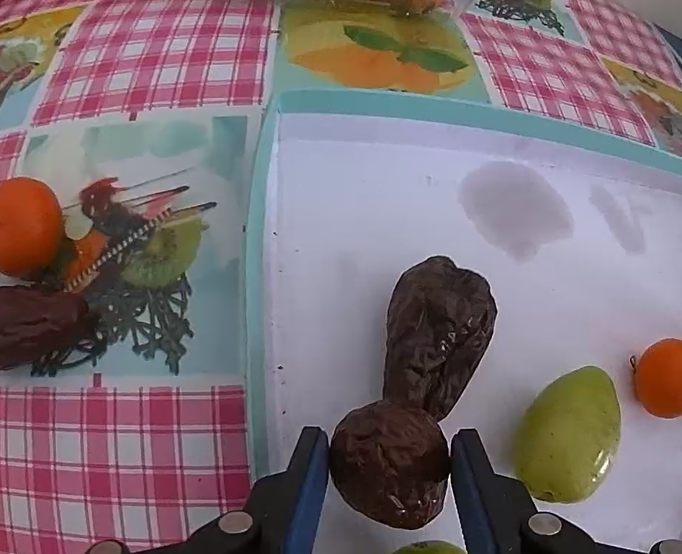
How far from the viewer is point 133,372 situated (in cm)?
15.0

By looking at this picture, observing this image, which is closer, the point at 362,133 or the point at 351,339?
the point at 351,339

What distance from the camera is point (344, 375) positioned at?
0.155 m

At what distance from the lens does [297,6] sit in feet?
0.773

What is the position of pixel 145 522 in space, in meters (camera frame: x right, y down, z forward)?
(-0.073, 0.085, 0.130)

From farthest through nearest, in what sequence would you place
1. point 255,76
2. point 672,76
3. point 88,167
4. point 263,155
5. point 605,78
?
point 672,76
point 605,78
point 255,76
point 88,167
point 263,155

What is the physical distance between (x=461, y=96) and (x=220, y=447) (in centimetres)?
20.2

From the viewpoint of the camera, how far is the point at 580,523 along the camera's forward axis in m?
0.145

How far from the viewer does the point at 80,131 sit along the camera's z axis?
0.593 ft

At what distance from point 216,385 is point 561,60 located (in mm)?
301

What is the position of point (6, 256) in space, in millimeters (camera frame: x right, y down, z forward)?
(-129, -12, 135)

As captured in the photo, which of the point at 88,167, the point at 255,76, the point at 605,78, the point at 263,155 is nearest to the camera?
the point at 263,155

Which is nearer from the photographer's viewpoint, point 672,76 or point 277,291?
point 277,291

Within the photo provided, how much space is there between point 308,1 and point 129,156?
150 mm

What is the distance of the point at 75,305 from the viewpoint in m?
0.143

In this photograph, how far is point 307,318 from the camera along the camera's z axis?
0.161 meters

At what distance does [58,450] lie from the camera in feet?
0.438

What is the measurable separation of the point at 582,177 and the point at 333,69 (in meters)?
0.144

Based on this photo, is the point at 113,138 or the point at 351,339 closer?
the point at 351,339

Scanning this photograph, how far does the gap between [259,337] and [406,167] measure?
104 millimetres

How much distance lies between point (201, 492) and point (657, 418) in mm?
207

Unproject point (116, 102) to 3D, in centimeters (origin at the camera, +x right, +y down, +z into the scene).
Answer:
(-11.3, -8.8, 18.8)

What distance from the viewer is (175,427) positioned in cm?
14.4
